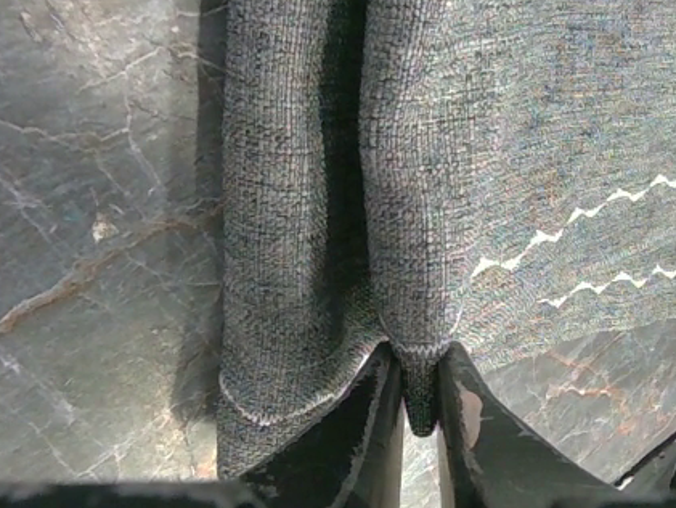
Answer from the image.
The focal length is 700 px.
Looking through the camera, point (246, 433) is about 6 inches away.
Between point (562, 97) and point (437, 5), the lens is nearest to point (437, 5).
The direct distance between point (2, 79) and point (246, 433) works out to 3 inches.
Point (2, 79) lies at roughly 4 inches from the camera.
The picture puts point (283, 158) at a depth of 5 inches.
